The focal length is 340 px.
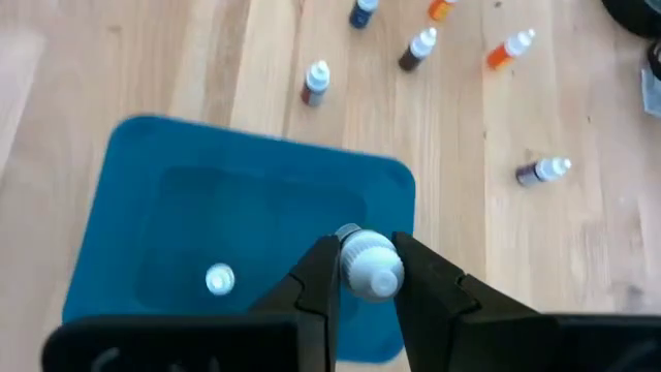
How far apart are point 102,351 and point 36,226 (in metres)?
0.254

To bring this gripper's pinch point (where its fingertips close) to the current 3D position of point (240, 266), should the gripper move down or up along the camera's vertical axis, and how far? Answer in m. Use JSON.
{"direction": "down", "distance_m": 0.039}

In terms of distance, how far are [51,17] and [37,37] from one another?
2.0cm

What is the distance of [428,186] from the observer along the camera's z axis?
0.984 feet

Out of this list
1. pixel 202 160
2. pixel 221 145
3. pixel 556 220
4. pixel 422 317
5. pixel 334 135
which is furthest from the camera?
pixel 556 220

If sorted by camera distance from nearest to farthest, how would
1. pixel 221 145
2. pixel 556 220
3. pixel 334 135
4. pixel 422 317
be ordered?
pixel 422 317 → pixel 221 145 → pixel 334 135 → pixel 556 220

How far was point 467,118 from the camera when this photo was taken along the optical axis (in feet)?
1.068

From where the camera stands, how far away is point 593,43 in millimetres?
391

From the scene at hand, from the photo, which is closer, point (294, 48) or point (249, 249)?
point (249, 249)

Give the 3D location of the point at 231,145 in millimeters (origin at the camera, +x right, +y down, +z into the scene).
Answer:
(-64, -27, 214)

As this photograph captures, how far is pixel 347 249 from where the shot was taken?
3.60 inches

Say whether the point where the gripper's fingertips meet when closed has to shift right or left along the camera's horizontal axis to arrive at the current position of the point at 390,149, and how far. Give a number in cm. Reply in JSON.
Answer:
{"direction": "right", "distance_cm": 4.2}

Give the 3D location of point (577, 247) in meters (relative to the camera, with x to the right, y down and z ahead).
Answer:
(0.242, 0.059, 0.326)

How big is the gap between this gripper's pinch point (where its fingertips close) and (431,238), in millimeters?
197

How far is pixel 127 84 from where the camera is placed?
25.5cm

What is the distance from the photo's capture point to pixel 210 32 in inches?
11.04

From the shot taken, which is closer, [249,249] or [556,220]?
[249,249]

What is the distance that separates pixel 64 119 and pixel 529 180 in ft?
1.280

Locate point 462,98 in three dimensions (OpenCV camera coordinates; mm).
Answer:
(128, -88, 329)

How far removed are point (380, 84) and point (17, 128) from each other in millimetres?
282

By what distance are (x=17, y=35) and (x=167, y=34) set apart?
102 millimetres

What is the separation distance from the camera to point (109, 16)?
0.264 meters

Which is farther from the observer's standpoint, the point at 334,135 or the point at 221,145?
the point at 334,135

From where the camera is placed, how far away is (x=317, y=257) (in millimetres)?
83

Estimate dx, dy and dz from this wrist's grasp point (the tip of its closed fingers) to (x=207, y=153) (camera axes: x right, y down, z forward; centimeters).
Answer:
(-9.6, -4.2, 11.8)

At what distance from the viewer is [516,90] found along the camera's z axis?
349 millimetres

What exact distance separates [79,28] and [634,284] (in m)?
0.554
